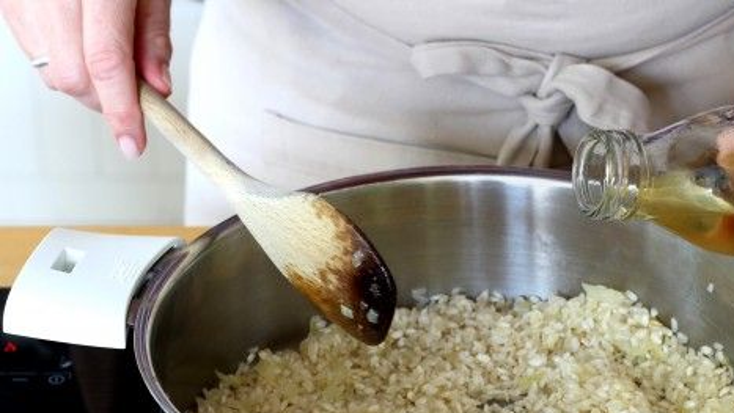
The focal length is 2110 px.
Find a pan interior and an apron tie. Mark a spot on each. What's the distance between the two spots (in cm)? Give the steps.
Pan interior: at (470, 261), depth ≈ 96.5 cm
Apron tie: at (538, 95), depth ≈ 96.0 cm
Offset in the image plane ≈ 8.1 cm
Depth offset = 96.5 − 96.0 = 0.5 cm
Distance = √(offset in the image plane² + depth offset²) = √(8.1² + 0.5²) = 8.1 cm
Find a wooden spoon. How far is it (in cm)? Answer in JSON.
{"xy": [294, 233], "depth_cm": 84.3}
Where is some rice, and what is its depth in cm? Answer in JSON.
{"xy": [478, 398], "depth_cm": 91.6}
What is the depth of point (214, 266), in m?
0.890
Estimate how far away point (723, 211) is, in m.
0.805
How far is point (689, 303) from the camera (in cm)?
93.2
